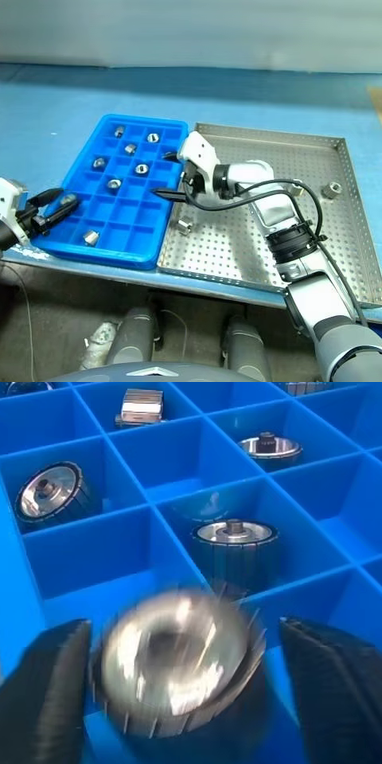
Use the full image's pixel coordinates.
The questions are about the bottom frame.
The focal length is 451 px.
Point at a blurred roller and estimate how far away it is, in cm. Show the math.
Position in the image: (176, 660)
Edge pixels: (91, 682), (265, 682)
Span in pixels = 265 - 91 = 174 px
Real span ≈ 3.7 cm
Depth = focal length * real span / span in pixels = 451 * 3.7 / 174 = 9.6 cm
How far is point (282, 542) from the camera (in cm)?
18.3
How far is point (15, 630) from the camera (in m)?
0.118
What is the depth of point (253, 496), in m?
0.190
